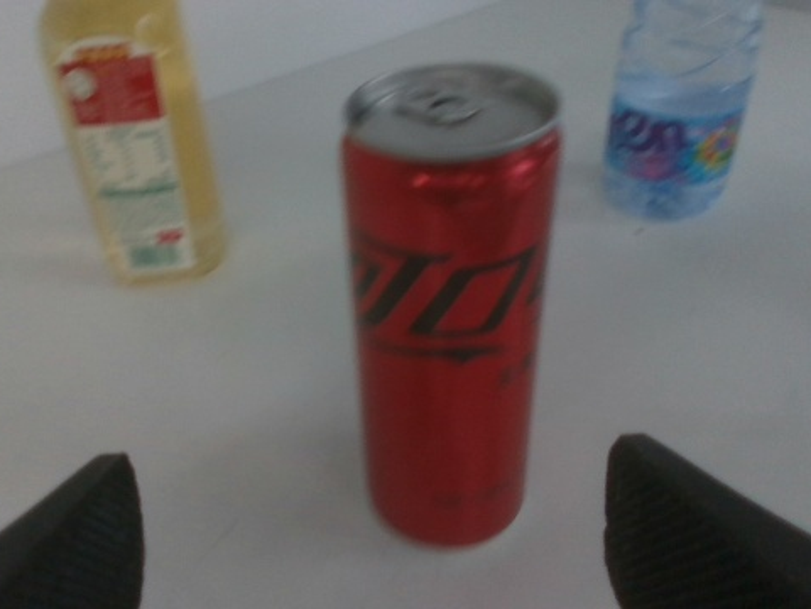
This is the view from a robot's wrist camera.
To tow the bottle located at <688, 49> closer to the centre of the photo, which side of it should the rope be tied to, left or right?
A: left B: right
A: left
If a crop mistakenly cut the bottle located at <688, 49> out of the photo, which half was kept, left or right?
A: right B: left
B: left
